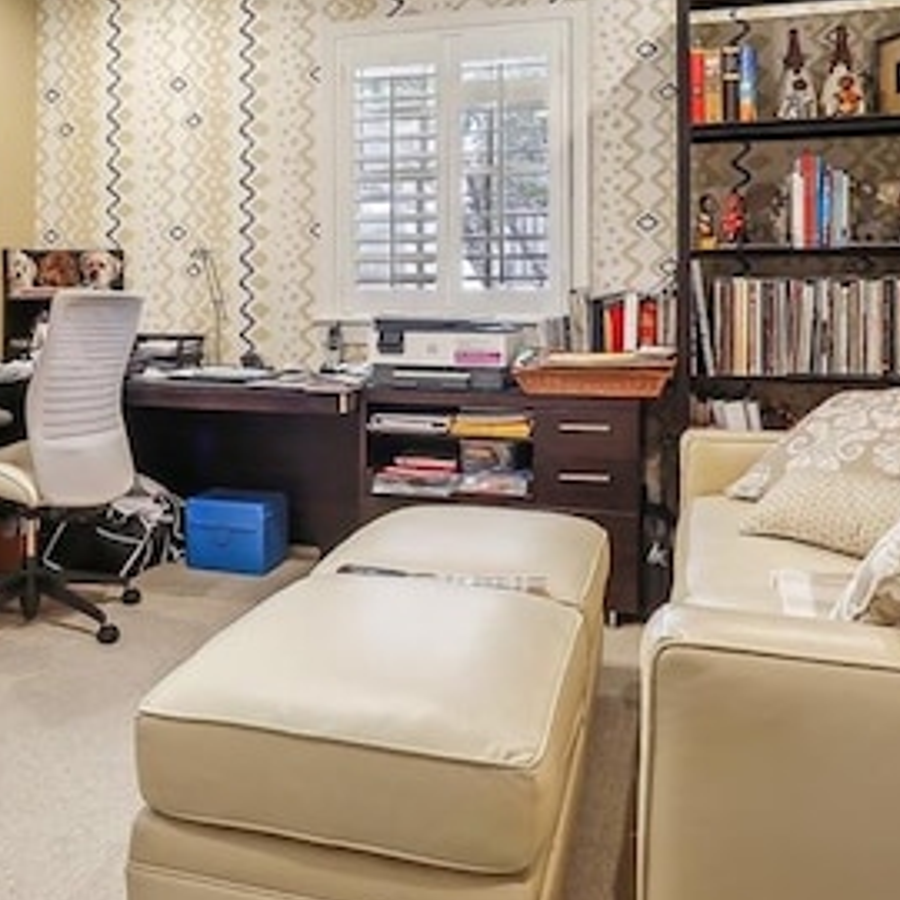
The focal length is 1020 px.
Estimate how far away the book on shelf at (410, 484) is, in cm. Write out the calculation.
Edge pixels: (371, 480), (458, 485)
Actual span ~ 30.2 cm
Apparent span = sqrt((458 - 371)**2 + (485 - 480)**2) = 87 px
Distance from the camera = focal length * actual span / apparent span = 1020 * 30.2 / 87 = 354.1 cm
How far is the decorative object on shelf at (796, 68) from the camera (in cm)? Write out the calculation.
Edge pixels: (798, 28), (796, 120)
Actual span ~ 30.7 cm
Apparent span = sqrt((798 - 796)**2 + (120 - 28)**2) = 92 px
Distance from the camera = focal length * actual span / apparent span = 1020 * 30.7 / 92 = 340.4 cm
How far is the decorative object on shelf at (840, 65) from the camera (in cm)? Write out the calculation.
Edge pixels: (841, 24), (841, 117)
Actual span ~ 30.8 cm
Apparent span = 117 - 24 = 93 px
Distance from the camera = focal length * actual span / apparent span = 1020 * 30.8 / 93 = 337.8 cm
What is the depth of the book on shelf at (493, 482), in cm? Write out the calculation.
Edge pixels: (458, 484), (530, 484)
Actual span ~ 24.2 cm
Apparent span = 530 - 458 = 72 px
Distance from the camera = focal length * actual span / apparent span = 1020 * 24.2 / 72 = 342.8 cm
